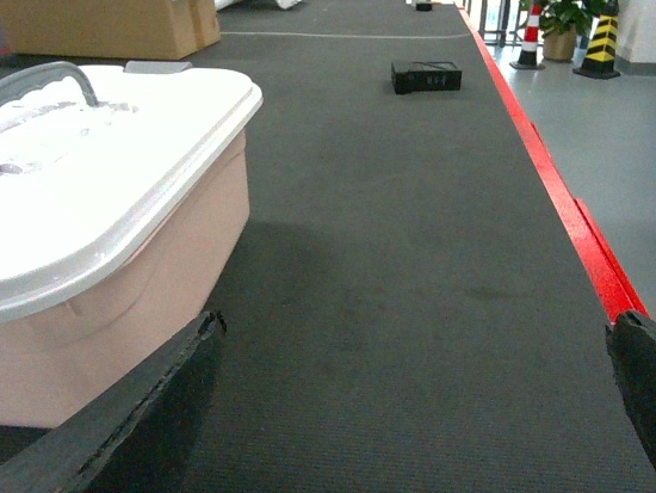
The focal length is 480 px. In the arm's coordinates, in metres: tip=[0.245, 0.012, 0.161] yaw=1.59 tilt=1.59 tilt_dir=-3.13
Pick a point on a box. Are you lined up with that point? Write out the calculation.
Box: at (113, 290)
Spot straight below the gripper: below the image
Offset right in the image ≈ -0.149 m
Offset up in the image ≈ 0.126 m
Image right, in the arm's axes = (cos(yaw), sin(yaw)) = (cos(1.59), sin(1.59)) = (-0.019, 1.000)
Image up, in the arm's axes = (-sin(yaw), cos(yaw)) = (-1.000, -0.019)
Move = offset right × image right + offset up × image up = -0.149 × (-0.019, 1.000) + 0.126 × (-1.000, -0.019) = (-0.123, -0.151) m
Target = tip + move = (0.245, 0.012) + (-0.123, -0.151) = (0.122, -0.139) m
Length of the move = √((-0.123)² + (-0.151)²) = 0.195 m
Lined up (within 0.02 m)? 0.195 ≥ 0.02, so no
